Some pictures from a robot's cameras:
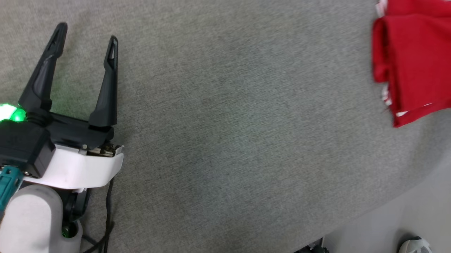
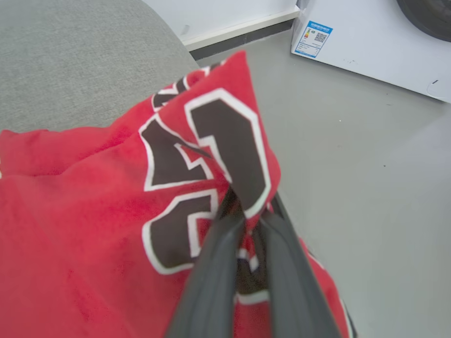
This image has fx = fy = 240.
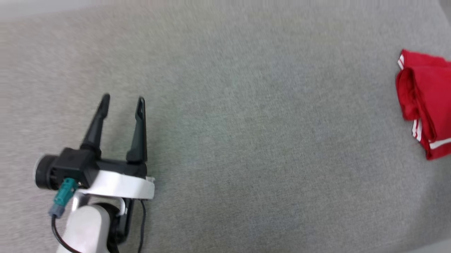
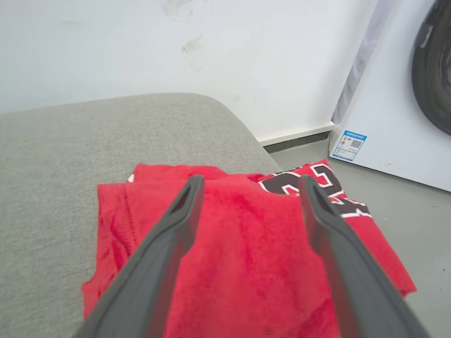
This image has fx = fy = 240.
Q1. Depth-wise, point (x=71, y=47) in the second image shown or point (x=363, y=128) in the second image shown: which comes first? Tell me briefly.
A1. Closer: point (x=71, y=47) in the second image shown

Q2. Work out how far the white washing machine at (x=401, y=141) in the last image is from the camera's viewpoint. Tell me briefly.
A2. 61.1 cm or so.

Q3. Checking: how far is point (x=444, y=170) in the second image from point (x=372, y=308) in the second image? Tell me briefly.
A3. Somewhere around 41.9 cm.

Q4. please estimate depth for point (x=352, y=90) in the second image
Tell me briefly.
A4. The depth is 63.1 cm.

